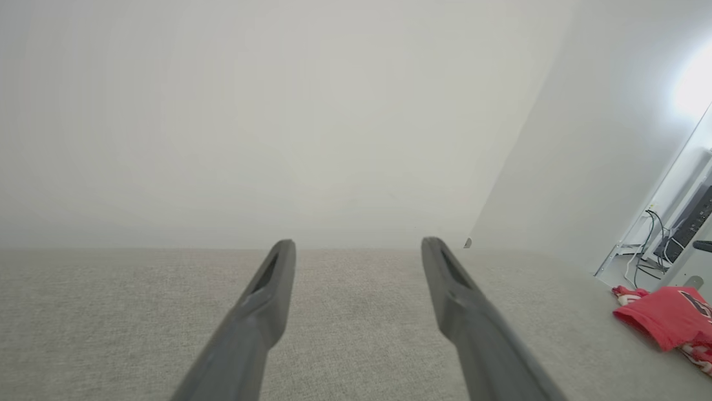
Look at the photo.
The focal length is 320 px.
The point at x=332, y=270 lies at roughly 32.7 centimetres from the camera.
The point at x=64, y=384 lies at roughly 16.9 centimetres from the camera.
The point at x=183, y=53 lies at roughly 33.8 centimetres from the camera.
The point at x=84, y=383 lies at roughly 17.2 centimetres from the camera.
The point at x=303, y=116 lies at roughly 43.4 centimetres from the camera.
The point at x=329, y=12 lies at roughly 37.7 centimetres from the camera.
Seen from the camera, the point at x=13, y=61 lies at a depth of 28.4 centimetres.
